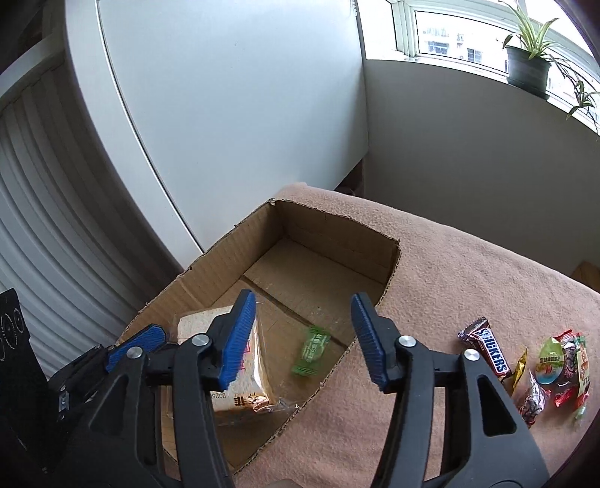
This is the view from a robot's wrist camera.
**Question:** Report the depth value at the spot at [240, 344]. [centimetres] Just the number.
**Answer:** 9

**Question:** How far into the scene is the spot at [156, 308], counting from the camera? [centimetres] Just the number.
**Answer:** 19

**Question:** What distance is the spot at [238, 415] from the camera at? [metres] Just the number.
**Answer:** 0.13

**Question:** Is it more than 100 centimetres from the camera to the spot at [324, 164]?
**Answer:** nope

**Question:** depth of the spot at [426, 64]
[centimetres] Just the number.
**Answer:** 41

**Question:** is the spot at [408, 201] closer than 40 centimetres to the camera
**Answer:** nope

